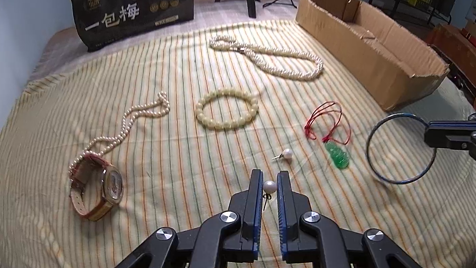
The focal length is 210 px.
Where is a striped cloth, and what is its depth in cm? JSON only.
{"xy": [166, 147], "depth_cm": 17.9}
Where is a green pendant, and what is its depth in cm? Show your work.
Location: (339, 159)
Opposite edges: (329, 140), (346, 168)
Size in pixels = √((346 − 329)² + (168 − 140)²) = 33 px
True size ≈ 3.2 cm
Distance = focal length × true size / size in pixels = 210 × 3.2 / 33 = 20.4 cm
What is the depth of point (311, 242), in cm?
6.9
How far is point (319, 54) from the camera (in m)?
0.303
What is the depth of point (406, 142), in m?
0.213
